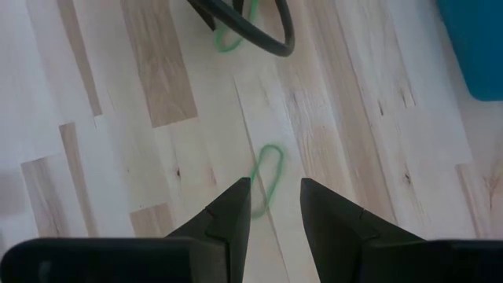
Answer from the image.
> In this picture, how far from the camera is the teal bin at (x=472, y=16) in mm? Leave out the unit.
228
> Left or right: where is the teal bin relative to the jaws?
right
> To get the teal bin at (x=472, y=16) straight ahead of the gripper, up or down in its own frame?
up
